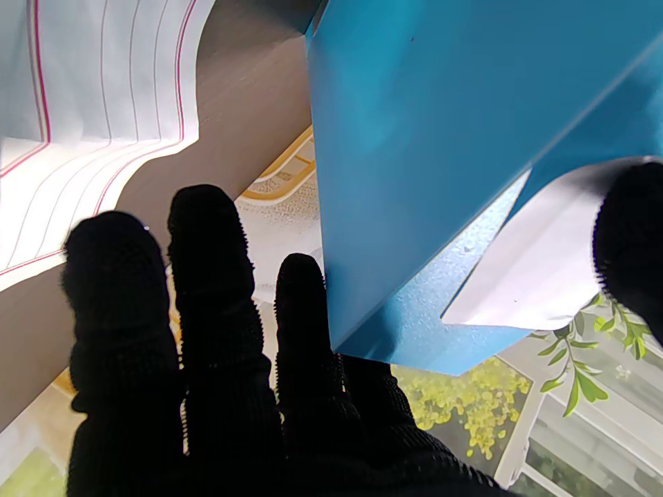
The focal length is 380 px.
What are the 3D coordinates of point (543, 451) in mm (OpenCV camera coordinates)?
(228, 220, 427)

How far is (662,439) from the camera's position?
17.59 inches

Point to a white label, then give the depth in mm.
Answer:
(536, 269), 106 mm

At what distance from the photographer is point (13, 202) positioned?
15.9 cm

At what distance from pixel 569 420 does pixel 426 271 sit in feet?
1.497

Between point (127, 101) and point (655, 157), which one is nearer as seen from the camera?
point (655, 157)

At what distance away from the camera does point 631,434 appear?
0.444 metres

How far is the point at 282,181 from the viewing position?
0.528 metres

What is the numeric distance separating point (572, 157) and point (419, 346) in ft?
0.239

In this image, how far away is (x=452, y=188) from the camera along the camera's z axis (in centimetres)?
9.8

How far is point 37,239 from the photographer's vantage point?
0.191 m

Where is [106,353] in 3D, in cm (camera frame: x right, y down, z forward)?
(-5.0, 2.3, 8.0)

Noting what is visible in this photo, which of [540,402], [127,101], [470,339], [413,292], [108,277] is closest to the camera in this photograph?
[108,277]

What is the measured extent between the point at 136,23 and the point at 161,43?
0.74 inches

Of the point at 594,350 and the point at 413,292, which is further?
the point at 594,350

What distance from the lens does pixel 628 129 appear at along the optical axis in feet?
0.257

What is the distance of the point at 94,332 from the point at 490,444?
451mm

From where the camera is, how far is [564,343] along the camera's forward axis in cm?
47.7
